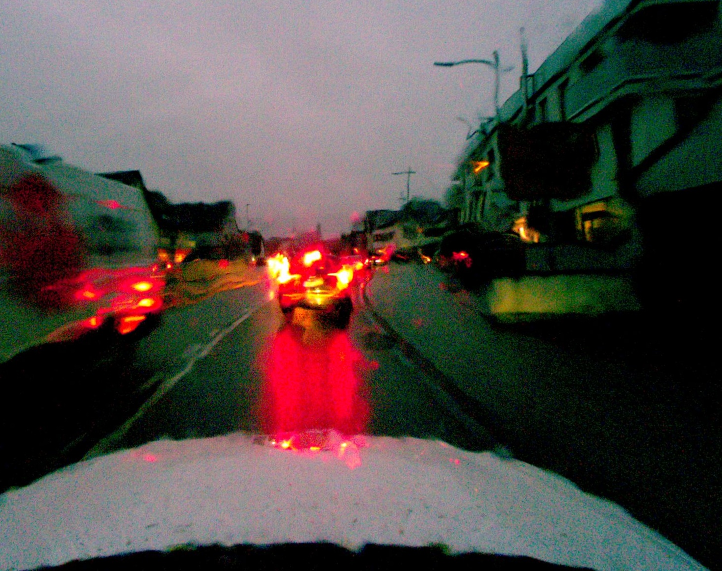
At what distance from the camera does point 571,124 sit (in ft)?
34.4

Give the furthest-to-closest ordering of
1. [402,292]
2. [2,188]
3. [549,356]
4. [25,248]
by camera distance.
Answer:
[402,292] → [549,356] → [25,248] → [2,188]

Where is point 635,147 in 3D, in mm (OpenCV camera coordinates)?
(9745, -4997, 18815)

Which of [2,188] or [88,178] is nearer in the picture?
[2,188]

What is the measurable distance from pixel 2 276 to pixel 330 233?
8.30 meters

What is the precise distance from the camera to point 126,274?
5792mm

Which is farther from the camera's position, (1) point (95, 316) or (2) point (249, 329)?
(2) point (249, 329)

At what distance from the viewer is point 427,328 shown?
976cm

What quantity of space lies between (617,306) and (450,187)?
12.9ft

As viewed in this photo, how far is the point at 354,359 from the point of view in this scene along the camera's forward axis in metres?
7.07

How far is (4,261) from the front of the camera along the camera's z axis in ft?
11.1

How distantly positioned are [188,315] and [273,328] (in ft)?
11.9

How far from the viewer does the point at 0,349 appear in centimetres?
329

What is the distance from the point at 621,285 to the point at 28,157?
10234mm

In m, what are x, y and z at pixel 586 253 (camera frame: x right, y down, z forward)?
(7.77, -1.16, 18.24)

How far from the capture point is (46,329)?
390cm

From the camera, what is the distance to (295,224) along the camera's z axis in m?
11.0

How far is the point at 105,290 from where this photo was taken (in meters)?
5.14

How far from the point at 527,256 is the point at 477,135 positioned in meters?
8.73

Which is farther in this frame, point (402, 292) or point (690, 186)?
point (402, 292)

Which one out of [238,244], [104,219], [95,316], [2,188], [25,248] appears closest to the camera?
[2,188]

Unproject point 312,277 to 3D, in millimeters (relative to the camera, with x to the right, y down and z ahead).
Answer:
(-1225, -190, 11389)

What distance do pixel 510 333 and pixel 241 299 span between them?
10.8 meters
